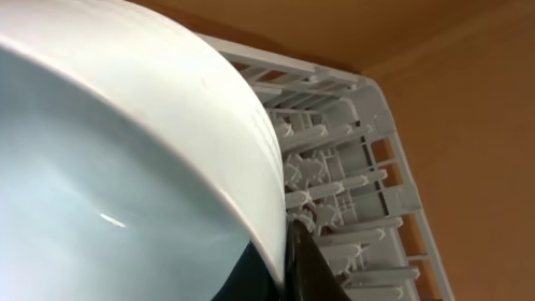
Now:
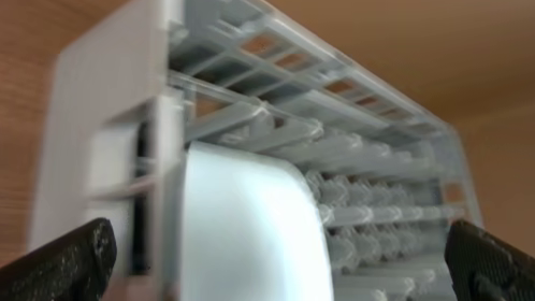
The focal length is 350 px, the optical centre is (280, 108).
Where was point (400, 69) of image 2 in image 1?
[300, 16]
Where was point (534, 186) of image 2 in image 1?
[473, 118]
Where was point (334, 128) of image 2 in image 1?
hidden
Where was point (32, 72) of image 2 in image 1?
out of view
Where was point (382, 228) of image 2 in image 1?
[296, 208]
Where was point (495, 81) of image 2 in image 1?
[417, 10]
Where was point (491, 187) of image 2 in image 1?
[431, 126]
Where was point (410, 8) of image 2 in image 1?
out of view
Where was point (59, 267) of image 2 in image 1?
on the gripper
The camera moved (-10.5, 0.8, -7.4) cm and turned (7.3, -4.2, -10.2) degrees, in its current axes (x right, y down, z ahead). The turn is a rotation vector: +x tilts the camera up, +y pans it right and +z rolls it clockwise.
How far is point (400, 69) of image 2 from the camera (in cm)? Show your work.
In image 1: (300, 16)
Lens distortion: small
Corrected for the turn = (300, 16) rotated by (-7.3, 4.2, 10.2) degrees = (337, 69)
Disparity in x = 337 - 400 = -63 px
Pixels from centre = 337 - 280 = 57 px
Depth = (focal length * move right - pixels from centre * move ahead) / disparity = (350 * (-10.5) - 57 * (-7.4)) / (-63) = (-3675 - (-421.8)) / (-63) = -3253.2 / (-63) = 51.6 cm
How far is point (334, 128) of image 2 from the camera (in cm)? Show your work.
In image 1: hidden, so can't triangulate
Depth ≈ 38.7 cm
